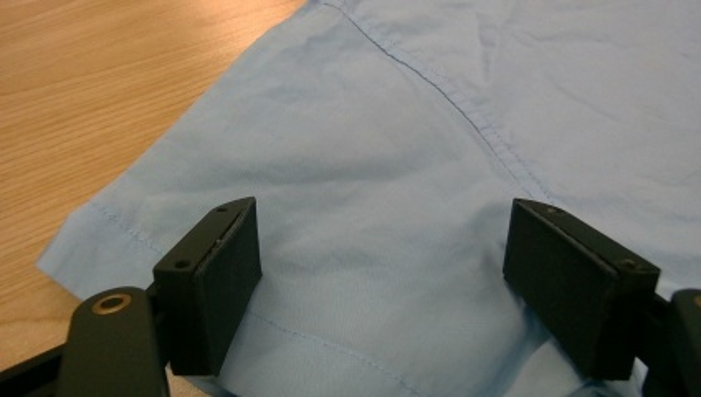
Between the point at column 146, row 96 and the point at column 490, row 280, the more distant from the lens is the point at column 146, row 96.
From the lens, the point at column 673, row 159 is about 12.1 cm away.
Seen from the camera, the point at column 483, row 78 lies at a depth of 14.2 cm.
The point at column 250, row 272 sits 8.6 cm from the camera.
